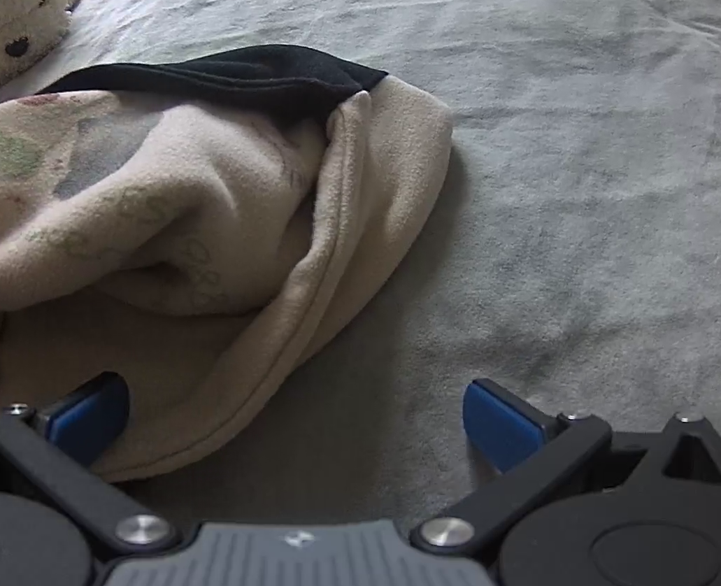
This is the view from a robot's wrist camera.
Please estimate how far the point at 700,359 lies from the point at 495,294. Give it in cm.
8.1 centimeters
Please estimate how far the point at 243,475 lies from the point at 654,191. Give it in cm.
19.5 centimeters
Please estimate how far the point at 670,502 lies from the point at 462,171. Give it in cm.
17.1 centimeters
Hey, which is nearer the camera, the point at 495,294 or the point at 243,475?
The point at 243,475
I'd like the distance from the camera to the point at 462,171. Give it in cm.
21.1 centimeters
